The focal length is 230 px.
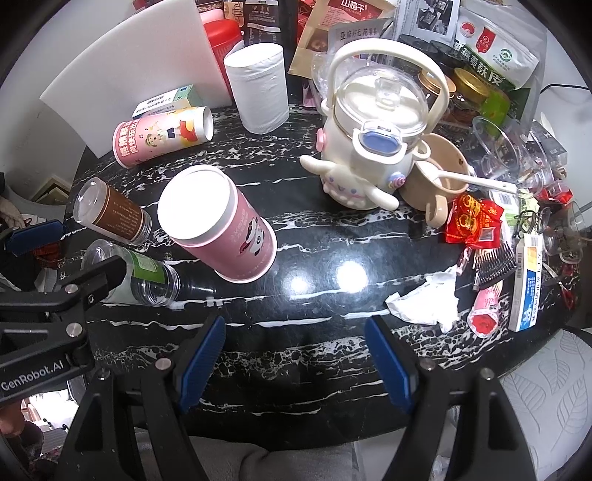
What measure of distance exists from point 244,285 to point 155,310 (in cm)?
14.3

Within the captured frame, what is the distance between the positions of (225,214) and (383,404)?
0.286m

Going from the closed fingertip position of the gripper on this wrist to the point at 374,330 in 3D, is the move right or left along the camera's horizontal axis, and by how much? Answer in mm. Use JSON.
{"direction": "right", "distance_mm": 38}

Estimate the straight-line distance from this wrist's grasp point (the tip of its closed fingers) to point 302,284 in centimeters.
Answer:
14.2

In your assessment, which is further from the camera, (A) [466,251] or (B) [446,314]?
(A) [466,251]

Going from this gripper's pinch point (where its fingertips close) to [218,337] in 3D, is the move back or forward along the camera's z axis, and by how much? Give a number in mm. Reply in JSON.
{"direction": "back", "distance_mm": 26}

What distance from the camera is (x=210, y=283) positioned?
0.910ft

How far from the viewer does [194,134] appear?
284 millimetres

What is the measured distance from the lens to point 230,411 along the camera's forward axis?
0.239m

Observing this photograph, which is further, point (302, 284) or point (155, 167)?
point (155, 167)

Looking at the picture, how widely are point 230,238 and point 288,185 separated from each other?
16.3 centimetres

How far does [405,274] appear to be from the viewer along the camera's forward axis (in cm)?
26.6

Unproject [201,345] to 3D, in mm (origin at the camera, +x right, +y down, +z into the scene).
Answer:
(-40, 39, 86)

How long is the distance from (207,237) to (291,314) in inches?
6.00

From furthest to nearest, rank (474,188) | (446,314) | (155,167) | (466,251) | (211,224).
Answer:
(155,167), (474,188), (466,251), (446,314), (211,224)

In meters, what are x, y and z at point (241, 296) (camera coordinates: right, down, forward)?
(-0.066, 0.051, 0.272)

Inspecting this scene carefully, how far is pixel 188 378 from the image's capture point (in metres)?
0.068

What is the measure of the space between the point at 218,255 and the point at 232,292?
0.349 ft

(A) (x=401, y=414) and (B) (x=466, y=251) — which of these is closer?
(A) (x=401, y=414)

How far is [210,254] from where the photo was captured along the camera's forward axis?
171 mm

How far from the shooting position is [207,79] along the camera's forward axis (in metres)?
0.274

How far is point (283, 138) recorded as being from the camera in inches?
12.61

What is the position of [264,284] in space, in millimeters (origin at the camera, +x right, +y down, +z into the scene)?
(-37, 36, 273)

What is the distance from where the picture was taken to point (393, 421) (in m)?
0.223

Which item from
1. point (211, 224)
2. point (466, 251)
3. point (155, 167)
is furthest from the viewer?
point (155, 167)

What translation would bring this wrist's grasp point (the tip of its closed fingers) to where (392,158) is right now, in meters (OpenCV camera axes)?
(0.073, -0.110, 0.021)

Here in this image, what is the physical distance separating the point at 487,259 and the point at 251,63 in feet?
1.324
